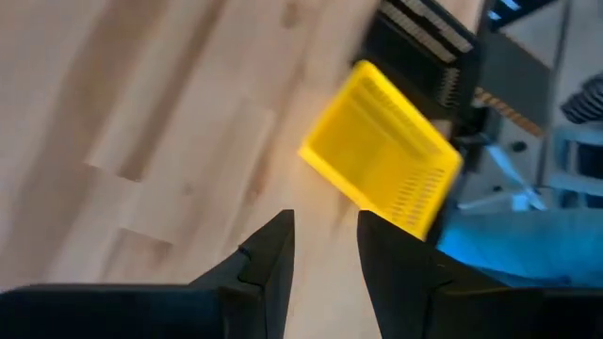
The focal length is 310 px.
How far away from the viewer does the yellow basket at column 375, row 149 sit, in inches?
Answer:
14.3 in
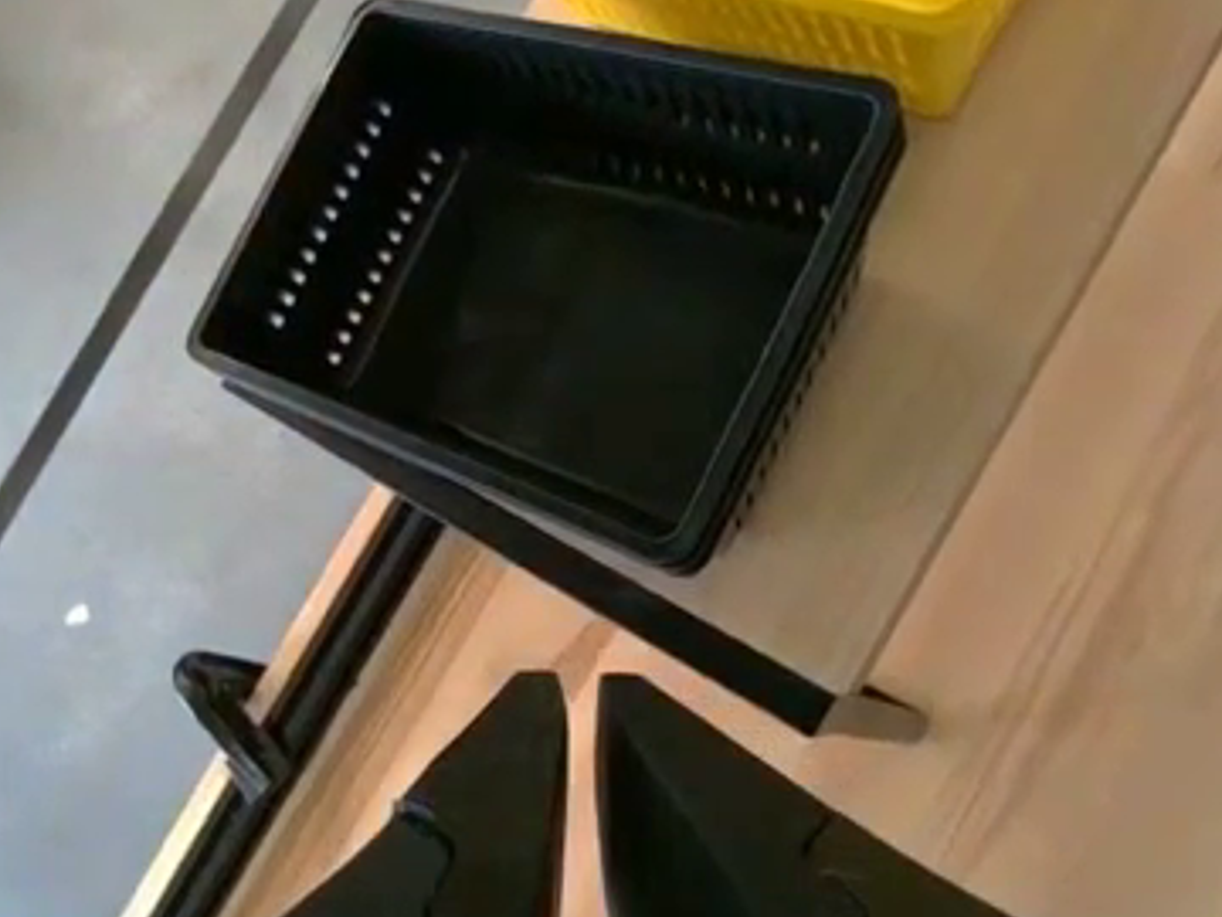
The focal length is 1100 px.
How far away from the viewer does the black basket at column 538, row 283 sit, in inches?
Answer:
13.4 in
